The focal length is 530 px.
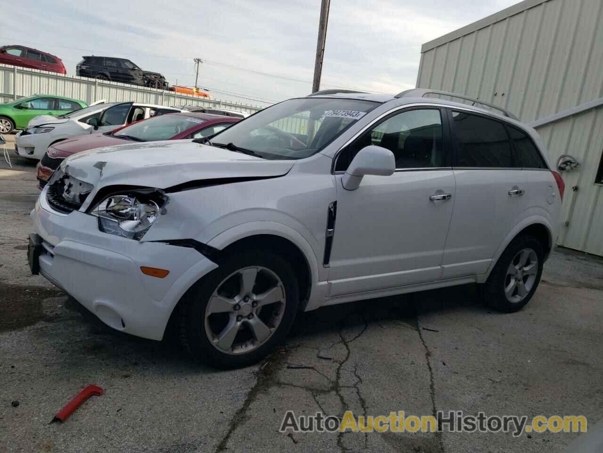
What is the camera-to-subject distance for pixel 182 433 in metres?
2.48

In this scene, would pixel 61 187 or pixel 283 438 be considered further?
pixel 61 187

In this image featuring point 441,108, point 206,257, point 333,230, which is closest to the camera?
point 206,257

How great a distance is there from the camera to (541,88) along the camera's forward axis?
343 inches

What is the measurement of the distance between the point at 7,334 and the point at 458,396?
2781 mm

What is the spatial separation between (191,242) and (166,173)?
437 millimetres

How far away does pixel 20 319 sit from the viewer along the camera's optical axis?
139 inches

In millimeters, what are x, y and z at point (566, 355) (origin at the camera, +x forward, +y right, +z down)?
(3982, 2002, 971)

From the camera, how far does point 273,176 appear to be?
316cm

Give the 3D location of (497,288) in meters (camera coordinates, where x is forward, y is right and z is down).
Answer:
(4.66, 1.73, 0.54)

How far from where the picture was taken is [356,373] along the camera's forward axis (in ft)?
10.7

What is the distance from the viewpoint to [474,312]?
188 inches

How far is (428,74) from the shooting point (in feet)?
37.6

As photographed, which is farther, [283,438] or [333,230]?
[333,230]

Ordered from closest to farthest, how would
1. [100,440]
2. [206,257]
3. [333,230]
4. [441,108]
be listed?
[100,440]
[206,257]
[333,230]
[441,108]

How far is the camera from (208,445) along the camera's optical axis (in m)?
2.41

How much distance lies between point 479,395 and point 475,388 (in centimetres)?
10

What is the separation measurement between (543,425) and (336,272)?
57.8 inches

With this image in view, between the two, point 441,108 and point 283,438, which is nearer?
point 283,438

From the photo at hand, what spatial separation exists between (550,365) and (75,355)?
10.4 feet

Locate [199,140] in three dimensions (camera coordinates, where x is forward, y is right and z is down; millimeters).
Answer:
(4203, -808, -684)

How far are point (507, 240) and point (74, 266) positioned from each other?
3.42 meters

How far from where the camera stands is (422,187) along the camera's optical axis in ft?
12.4
